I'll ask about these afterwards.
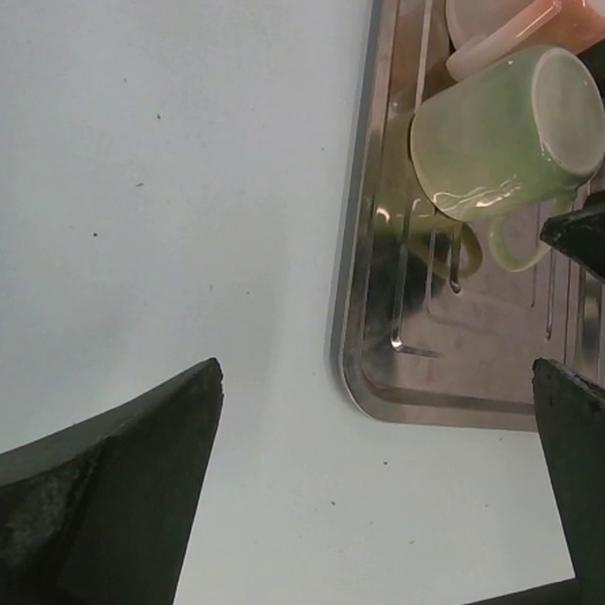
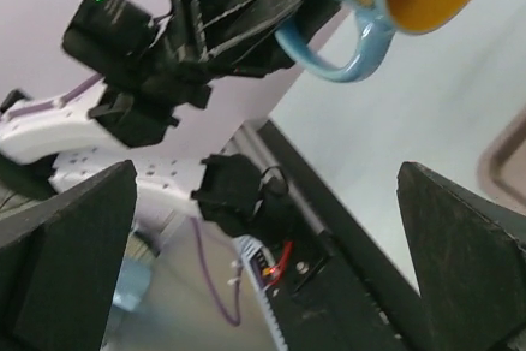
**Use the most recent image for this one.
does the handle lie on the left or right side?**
right

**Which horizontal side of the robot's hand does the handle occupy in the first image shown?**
right

